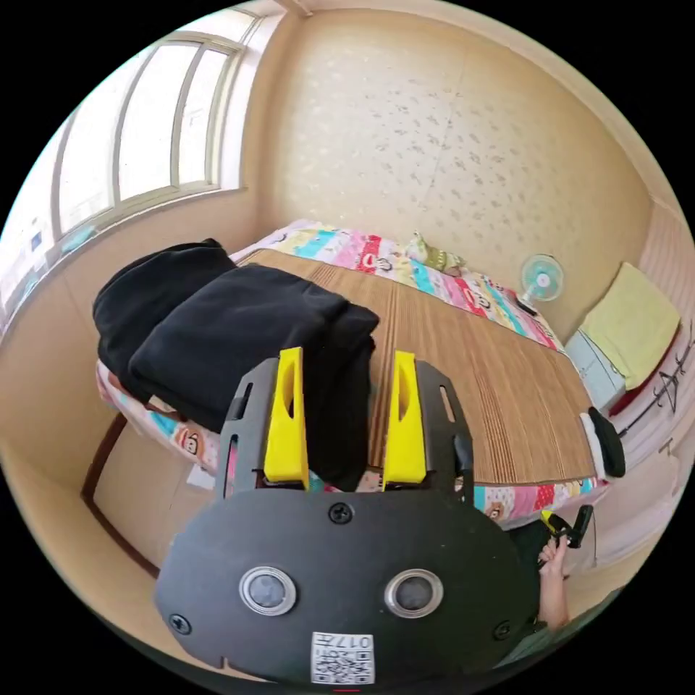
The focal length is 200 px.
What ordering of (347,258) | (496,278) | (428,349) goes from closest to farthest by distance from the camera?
(428,349) → (347,258) → (496,278)

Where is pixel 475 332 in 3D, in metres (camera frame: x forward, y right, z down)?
(0.822, 0.563, -0.101)

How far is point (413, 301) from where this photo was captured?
0.866 metres

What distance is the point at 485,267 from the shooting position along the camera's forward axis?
144.8 centimetres

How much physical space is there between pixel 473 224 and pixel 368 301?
4.265ft

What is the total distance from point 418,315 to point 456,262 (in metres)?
0.902

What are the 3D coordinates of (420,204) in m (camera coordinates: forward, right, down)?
(1.243, 0.531, -1.129)

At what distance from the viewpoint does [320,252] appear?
1041 mm

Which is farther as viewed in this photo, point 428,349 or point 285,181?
point 285,181

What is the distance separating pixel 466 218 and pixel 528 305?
87.3 centimetres

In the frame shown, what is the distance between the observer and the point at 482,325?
2.932 ft

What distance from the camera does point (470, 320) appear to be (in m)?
0.896

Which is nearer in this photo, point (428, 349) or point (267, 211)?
point (428, 349)

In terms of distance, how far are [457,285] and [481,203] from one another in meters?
0.770

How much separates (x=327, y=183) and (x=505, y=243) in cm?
151.3

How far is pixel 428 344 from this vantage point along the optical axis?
67.6cm

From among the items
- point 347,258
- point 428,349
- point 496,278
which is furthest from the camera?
point 496,278

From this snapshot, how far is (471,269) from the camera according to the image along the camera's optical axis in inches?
58.74

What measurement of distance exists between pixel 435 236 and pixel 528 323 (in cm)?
96.4

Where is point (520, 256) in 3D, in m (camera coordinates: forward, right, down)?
(1.293, 1.478, -0.856)

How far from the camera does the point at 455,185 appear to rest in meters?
1.087

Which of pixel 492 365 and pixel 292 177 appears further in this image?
pixel 292 177

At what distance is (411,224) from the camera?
135.6 centimetres
